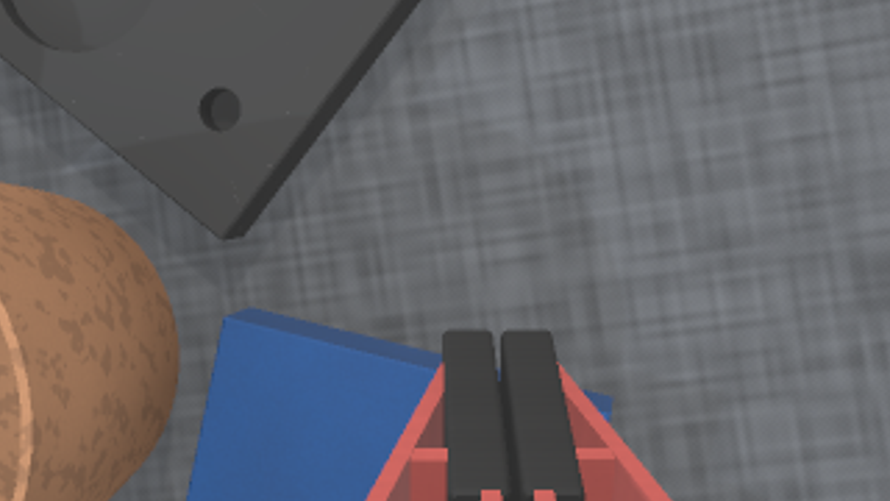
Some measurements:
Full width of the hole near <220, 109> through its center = 0.008m
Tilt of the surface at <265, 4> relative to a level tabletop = 0 degrees
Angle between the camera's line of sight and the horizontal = 80 degrees
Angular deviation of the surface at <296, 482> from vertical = 90 degrees
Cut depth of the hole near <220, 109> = 0.006m
